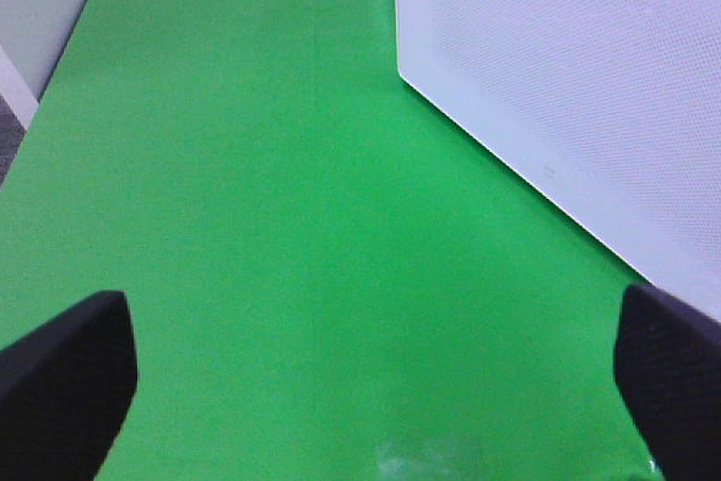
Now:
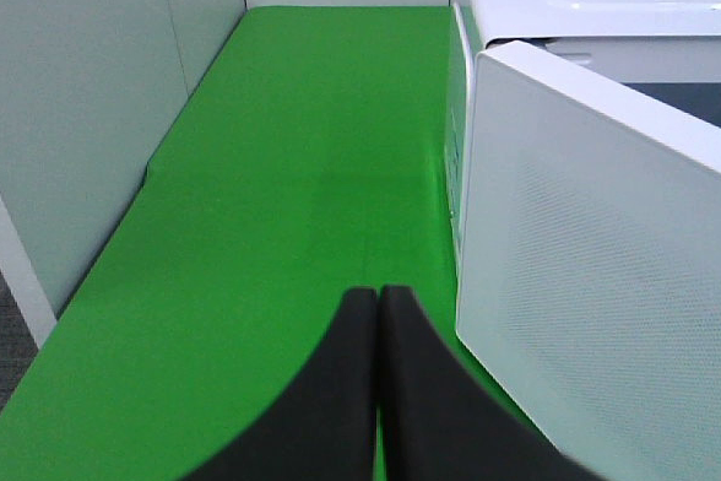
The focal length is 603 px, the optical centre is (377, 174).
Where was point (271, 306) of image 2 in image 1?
[234, 72]
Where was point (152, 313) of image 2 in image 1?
[126, 87]
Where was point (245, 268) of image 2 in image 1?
[206, 45]
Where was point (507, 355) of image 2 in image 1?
[441, 79]
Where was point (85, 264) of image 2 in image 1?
[53, 55]
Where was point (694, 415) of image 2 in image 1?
[576, 71]
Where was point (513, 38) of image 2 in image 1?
out of view
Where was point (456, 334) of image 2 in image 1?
[400, 75]
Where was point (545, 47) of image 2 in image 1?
out of view
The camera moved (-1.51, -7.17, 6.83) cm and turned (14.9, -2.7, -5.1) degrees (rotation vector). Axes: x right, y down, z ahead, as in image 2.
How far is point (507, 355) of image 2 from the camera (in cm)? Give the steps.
In image 1: (441, 79)
Lens distortion: small
With the camera's turn undone = (441, 79) rotated by (-14.9, 2.7, 5.1) degrees = (471, 244)
Disparity in y = 244 - 355 = -111 px
Pixels from centre = 244 - 174 = 70 px
Depth = (focal length * move down - pixels from centre * move ahead) / disparity = (603 * (-7.17) - 70 * 6.83) / (-111) = (-4323.51 - 478.1) / (-111) = -4801.61 / (-111) = 43.3 cm
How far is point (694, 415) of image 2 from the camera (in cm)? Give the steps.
In image 1: (576, 71)
Lens distortion: small
With the camera's turn undone = (576, 71) rotated by (-14.9, 2.7, 5.1) degrees = (608, 248)
Disparity in y = 248 - 415 = -167 px
Pixels from centre = 248 - 174 = 74 px
Depth = (focal length * move down - pixels from centre * move ahead) / disparity = (603 * (-7.17) - 74 * 6.83) / (-167) = (-4323.51 - 505.42) / (-167) = -4828.93 / (-167) = 28.9 cm
